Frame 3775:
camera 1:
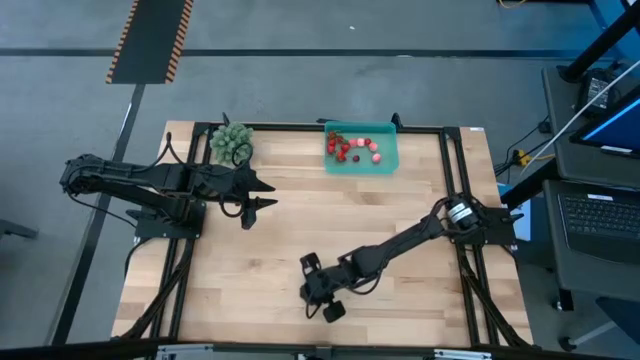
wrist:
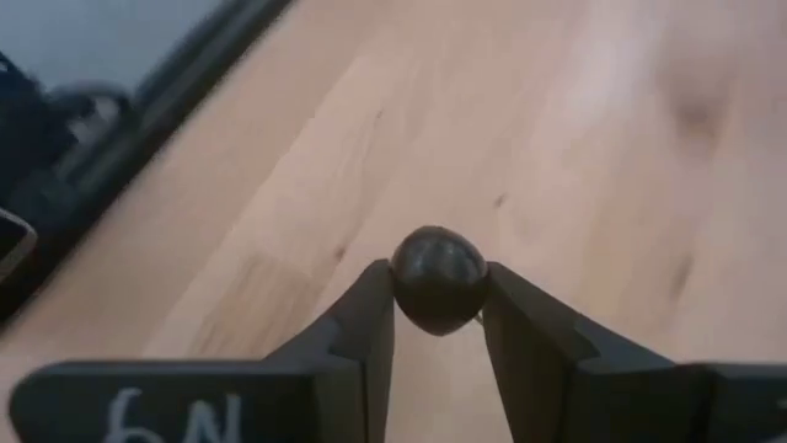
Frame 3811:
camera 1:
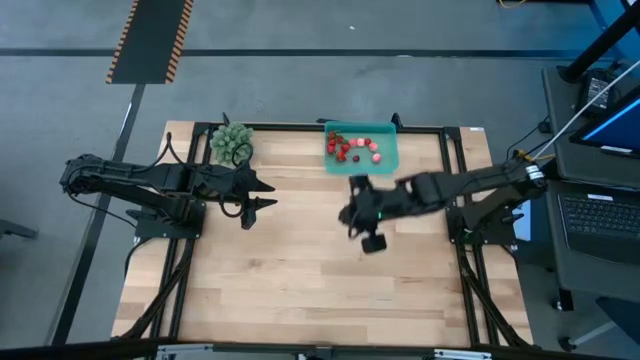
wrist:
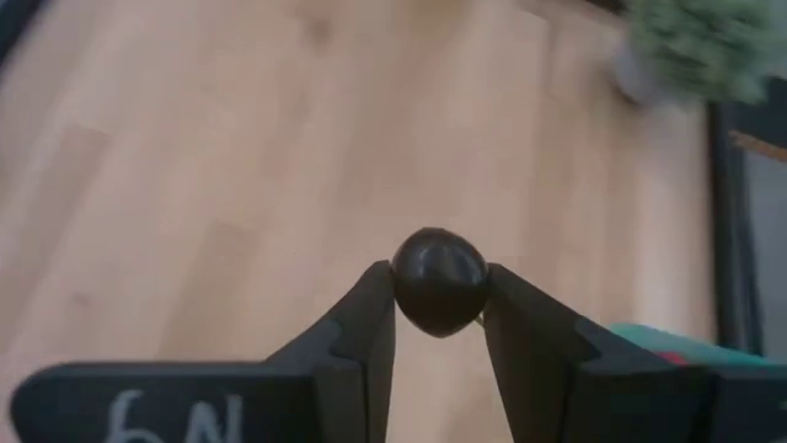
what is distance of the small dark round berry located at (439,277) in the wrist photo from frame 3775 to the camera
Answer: Approximately 0.091 m.
